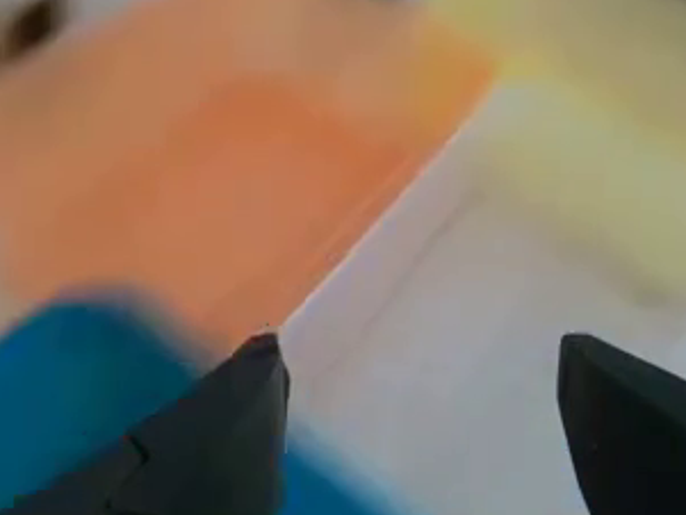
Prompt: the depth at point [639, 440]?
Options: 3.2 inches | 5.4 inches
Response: 3.2 inches

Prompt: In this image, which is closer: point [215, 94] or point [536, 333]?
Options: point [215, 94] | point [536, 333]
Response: point [536, 333]

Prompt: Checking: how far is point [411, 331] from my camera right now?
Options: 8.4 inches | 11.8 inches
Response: 11.8 inches

